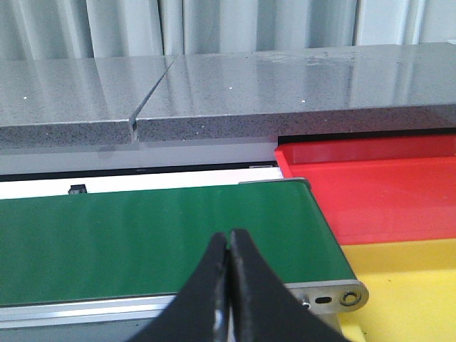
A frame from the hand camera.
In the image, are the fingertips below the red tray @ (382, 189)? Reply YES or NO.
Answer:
YES.
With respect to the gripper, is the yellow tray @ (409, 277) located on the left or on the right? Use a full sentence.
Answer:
Aligning the TCP with the yellow tray @ (409, 277) requires a shift to the right.
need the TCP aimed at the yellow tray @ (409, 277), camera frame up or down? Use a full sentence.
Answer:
In the camera picture, the jaws need to travel toward the yellow tray @ (409, 277) by going down.
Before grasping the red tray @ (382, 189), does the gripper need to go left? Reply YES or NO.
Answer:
NO
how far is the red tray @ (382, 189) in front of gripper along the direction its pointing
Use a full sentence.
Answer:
The approach depth from the fingertips to the red tray @ (382, 189) is about 33.4 centimetres.
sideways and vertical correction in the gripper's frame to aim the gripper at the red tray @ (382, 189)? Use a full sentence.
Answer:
Aligning the claw with the red tray @ (382, 189) in the tool frame takes 21.1 centimetres to the right and 13.0 centimetres down.
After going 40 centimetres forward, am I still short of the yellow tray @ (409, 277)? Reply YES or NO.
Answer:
NO
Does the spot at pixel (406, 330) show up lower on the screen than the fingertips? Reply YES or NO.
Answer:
YES.
